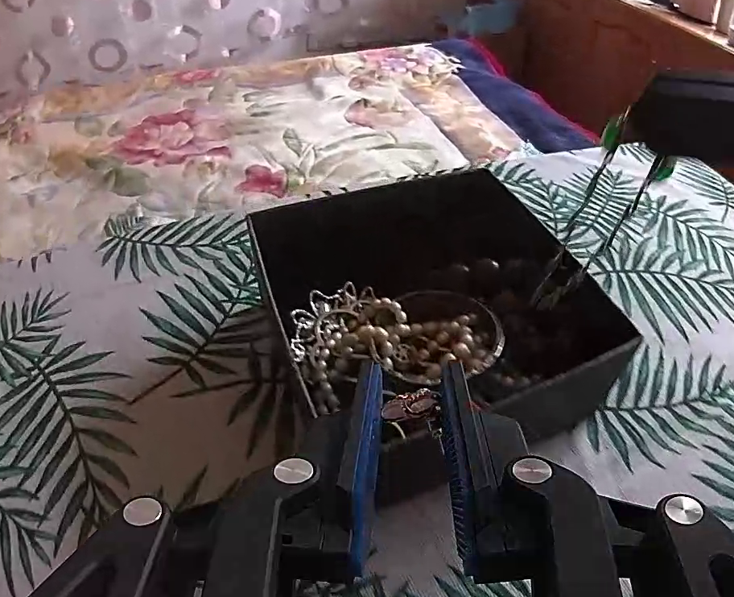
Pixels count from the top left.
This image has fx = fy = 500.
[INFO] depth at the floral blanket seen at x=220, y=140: 94.6 centimetres
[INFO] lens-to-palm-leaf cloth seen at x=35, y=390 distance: 21.2 centimetres
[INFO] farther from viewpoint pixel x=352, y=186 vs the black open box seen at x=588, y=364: pixel x=352, y=186
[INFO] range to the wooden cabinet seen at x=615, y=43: 129.6 centimetres
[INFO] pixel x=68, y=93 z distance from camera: 106.8 centimetres
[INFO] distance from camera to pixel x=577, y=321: 20.2 centimetres
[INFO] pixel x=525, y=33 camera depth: 165.1 centimetres
